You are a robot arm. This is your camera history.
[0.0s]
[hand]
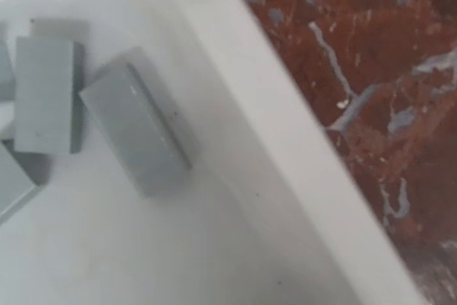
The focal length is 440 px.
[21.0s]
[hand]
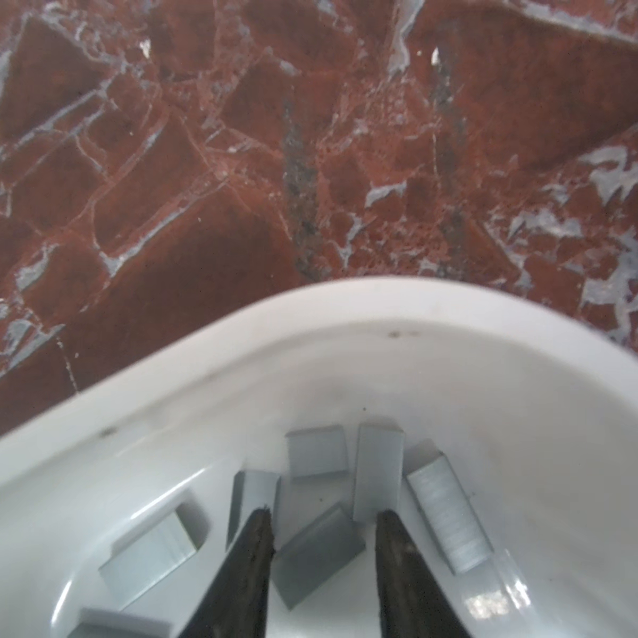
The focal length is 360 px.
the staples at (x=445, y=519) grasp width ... 1.2 cm
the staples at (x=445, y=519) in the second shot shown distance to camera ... 9.8 cm
